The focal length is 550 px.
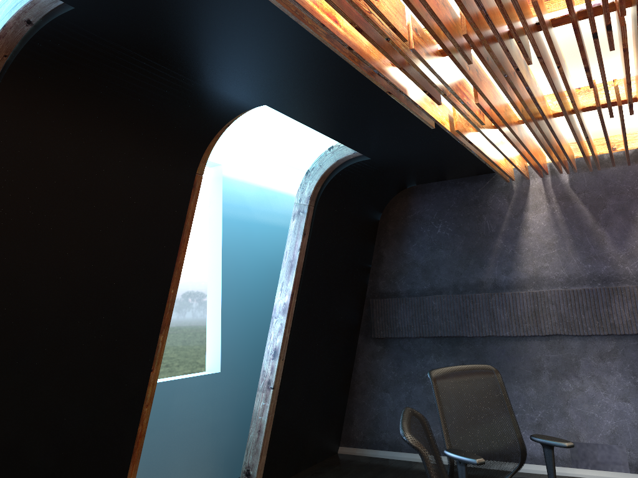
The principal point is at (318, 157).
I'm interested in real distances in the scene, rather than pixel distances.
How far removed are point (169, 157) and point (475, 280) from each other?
3846 mm

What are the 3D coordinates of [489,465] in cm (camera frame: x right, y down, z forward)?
(104, 188, 332)

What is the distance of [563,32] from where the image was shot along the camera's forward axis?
4119 millimetres

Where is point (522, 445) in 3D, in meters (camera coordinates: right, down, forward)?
(1.28, 1.81, 3.44)

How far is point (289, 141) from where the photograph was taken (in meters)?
6.44

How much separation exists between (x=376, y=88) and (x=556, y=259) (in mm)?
3318

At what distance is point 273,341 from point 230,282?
3.23 ft

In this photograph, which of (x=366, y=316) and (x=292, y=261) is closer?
(x=292, y=261)

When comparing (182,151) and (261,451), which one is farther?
(261,451)

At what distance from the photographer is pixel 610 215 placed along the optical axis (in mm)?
5560

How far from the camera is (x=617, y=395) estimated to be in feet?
17.0

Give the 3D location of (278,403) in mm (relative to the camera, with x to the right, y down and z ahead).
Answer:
(-388, 2376, 5274)

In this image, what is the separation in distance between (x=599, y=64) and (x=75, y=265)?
3305 mm

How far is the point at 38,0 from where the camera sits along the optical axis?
103 inches

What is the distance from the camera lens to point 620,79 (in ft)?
14.0

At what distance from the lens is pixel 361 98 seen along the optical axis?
382 cm

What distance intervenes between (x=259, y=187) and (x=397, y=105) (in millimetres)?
3224

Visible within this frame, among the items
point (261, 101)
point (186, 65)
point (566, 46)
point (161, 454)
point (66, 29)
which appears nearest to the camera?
point (66, 29)

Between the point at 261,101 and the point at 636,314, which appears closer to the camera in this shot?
the point at 261,101

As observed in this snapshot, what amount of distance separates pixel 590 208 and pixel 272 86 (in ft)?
12.8

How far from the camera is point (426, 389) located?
20.0 ft

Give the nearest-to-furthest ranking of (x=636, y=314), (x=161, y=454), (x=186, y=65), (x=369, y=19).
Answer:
(x=369, y=19) < (x=186, y=65) < (x=161, y=454) < (x=636, y=314)

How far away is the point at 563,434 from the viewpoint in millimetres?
5348
